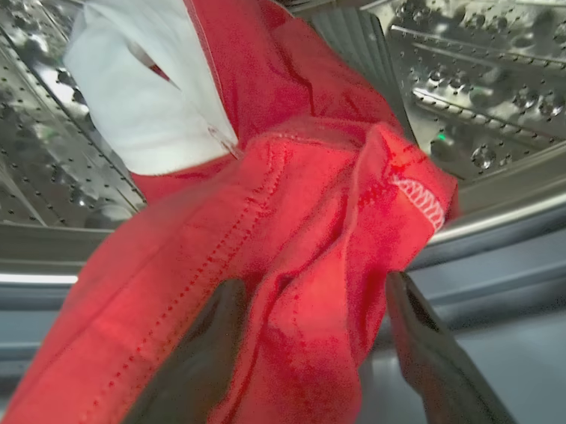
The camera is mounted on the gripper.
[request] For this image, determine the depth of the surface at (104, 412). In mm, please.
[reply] approximately 76 millimetres
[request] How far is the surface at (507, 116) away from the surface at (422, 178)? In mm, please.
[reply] approximately 148 millimetres
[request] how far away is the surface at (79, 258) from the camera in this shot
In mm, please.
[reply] approximately 120 millimetres
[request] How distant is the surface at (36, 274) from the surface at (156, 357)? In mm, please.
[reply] approximately 52 millimetres
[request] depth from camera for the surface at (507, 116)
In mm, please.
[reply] approximately 208 millimetres
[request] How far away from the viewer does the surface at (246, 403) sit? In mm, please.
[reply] approximately 82 millimetres
